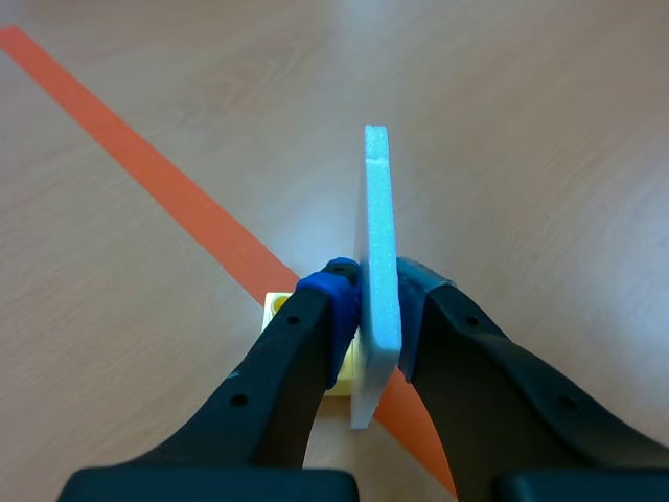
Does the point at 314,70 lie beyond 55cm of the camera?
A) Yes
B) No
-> B
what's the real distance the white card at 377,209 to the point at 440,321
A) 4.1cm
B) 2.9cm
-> B
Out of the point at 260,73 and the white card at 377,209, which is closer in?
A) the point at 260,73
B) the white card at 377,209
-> B
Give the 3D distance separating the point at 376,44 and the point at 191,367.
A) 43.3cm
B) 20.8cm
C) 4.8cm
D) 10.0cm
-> B
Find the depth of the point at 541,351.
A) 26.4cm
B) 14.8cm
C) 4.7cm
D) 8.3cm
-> B
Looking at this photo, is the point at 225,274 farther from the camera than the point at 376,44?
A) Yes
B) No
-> B
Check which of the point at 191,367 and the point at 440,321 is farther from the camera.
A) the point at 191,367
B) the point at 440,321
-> A
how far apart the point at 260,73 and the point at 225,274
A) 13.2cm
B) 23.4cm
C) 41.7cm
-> A
